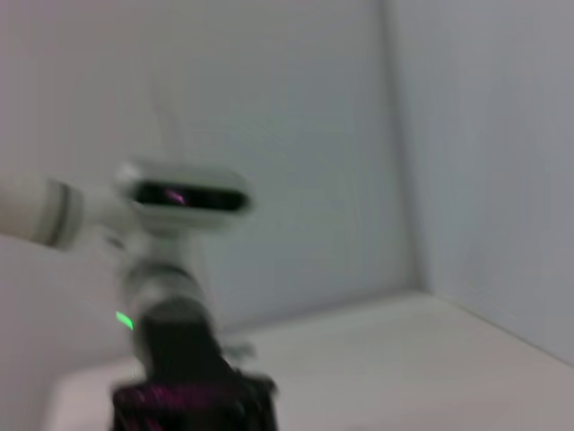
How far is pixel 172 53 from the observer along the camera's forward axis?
746 millimetres

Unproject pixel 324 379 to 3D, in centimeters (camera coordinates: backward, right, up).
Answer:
(-67.9, 3.8, -20.2)

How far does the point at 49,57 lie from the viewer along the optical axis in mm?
699

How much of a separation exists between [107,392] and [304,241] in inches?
13.62

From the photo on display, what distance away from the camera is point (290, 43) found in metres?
0.787

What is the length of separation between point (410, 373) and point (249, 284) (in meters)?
0.274

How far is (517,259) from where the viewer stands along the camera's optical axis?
0.689 metres

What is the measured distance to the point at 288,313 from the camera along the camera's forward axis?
0.845 meters

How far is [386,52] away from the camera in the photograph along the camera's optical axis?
0.827m

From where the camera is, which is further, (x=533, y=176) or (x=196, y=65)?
(x=196, y=65)

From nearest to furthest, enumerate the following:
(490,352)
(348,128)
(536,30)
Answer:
(536,30)
(490,352)
(348,128)

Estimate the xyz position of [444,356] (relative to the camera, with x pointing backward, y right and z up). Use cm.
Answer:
(-69.7, 19.2, -17.8)

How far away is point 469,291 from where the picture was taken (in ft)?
2.637

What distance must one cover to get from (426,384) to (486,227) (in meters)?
0.231

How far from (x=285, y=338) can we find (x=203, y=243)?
0.609 feet

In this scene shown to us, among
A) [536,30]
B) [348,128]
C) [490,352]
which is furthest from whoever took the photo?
[348,128]

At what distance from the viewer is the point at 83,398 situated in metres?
0.715

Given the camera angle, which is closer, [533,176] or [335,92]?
[533,176]

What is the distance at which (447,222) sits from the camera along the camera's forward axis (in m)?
0.821

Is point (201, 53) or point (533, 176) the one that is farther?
point (201, 53)

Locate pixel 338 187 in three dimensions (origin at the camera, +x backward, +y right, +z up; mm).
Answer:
(-840, 70, 47)

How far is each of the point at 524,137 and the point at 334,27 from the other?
325mm

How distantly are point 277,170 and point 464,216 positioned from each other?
0.278 meters
